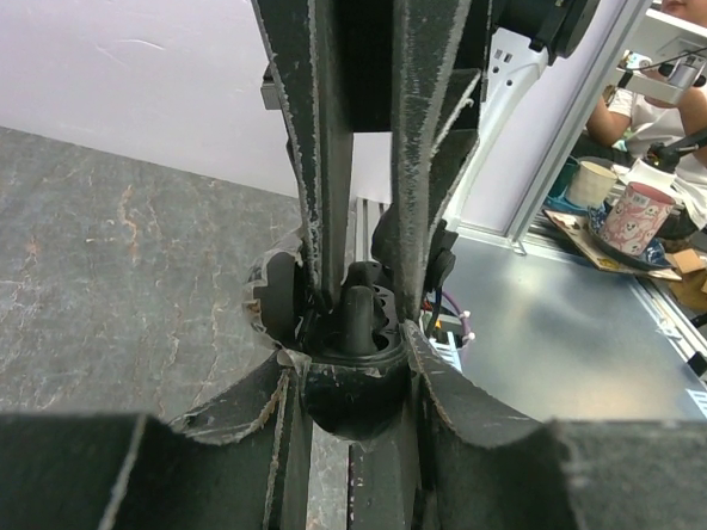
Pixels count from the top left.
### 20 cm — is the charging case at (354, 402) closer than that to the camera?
yes

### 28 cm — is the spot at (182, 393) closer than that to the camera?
no

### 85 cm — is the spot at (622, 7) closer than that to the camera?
yes

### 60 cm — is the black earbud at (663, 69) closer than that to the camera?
no

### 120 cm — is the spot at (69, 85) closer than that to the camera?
yes

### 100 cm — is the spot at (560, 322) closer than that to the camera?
yes

